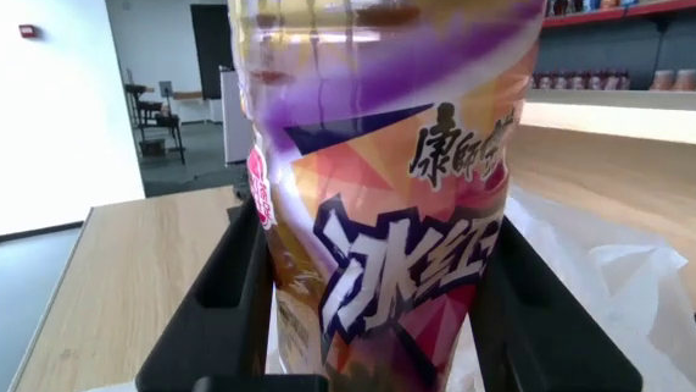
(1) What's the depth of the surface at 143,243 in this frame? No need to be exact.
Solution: Approx. 0.49 m
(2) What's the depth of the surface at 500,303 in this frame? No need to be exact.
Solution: Approx. 0.08 m
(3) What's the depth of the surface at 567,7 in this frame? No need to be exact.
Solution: Approx. 1.78 m
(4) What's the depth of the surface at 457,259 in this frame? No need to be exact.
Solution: Approx. 0.08 m
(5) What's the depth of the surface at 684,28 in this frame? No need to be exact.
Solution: Approx. 1.50 m
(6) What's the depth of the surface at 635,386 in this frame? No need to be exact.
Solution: Approx. 0.07 m
